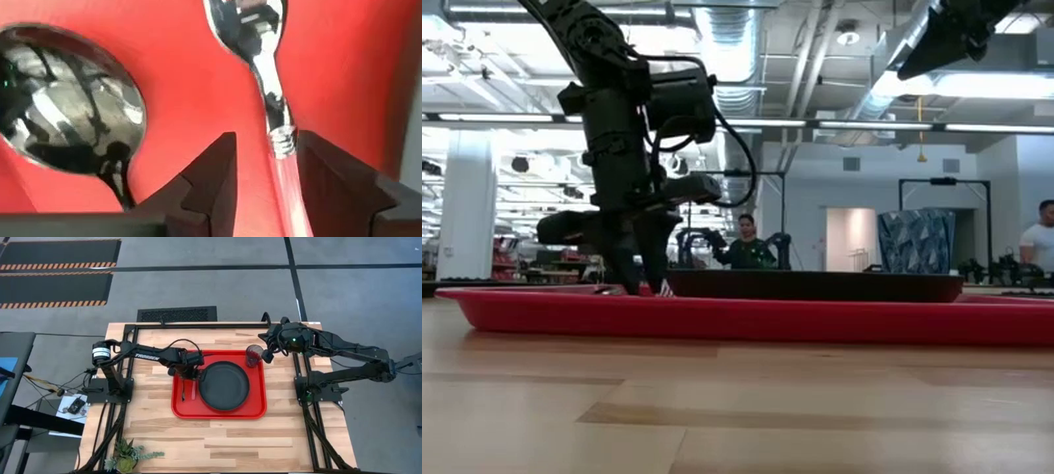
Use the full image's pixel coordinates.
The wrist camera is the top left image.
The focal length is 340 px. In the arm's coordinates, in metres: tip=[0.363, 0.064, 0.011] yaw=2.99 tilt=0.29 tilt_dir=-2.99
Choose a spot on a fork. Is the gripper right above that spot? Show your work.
Fork: at (253, 32)
Going straight down, the gripper lands at: (253, 130)
Gap right in the picture ≈ -0.001 m
Gap up in the picture ≈ 0.036 m
Picture right, in the arm's axes = (cos(yaw), sin(yaw)) = (cos(2.99), sin(2.99)) = (-0.989, 0.151)
Picture up, in the arm's axes = (-sin(yaw), cos(yaw)) = (-0.151, -0.989)
Move = gap right * picture right + gap up * picture up = -0.001 * (-0.989, 0.151) + 0.036 * (-0.151, -0.989) = (-0.004, -0.036) m
New position = tip + move = (0.363, 0.064) + (-0.004, -0.036) = (0.359, 0.028) m
Length of the move = sqrt((-0.004)^2 + (-0.036)^2) = 0.036 m
Lined up (within 0.02 m)? 0.036 >= 0.02, so no
